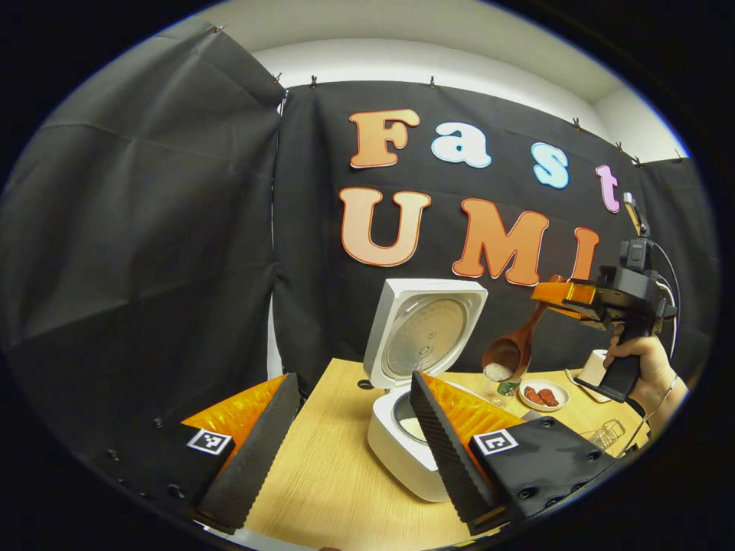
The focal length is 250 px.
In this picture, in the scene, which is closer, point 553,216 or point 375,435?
point 375,435

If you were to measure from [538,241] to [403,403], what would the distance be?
31.51 inches

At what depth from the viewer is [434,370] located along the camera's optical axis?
1.556 ft

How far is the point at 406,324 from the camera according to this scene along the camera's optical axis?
38.0cm

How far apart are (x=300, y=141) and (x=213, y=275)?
0.704 m

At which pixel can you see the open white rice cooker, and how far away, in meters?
[407, 435], 0.306 meters

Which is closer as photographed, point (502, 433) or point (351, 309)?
point (502, 433)

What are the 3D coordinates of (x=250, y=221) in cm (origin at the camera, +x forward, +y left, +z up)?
(77.0, 40.7, 21.7)

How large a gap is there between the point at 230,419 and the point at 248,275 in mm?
794

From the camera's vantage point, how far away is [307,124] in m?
0.843

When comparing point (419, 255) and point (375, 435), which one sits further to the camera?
point (419, 255)

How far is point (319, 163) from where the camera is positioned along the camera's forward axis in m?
0.878

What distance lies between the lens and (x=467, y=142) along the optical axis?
75.8cm

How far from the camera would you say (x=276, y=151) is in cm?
85.6

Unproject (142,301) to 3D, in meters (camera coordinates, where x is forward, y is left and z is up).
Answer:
(0.363, 0.492, -0.065)

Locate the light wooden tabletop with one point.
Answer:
(330,475)

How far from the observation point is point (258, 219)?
32.13 inches

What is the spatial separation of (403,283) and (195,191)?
0.590 metres

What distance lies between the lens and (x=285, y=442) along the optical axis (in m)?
0.382
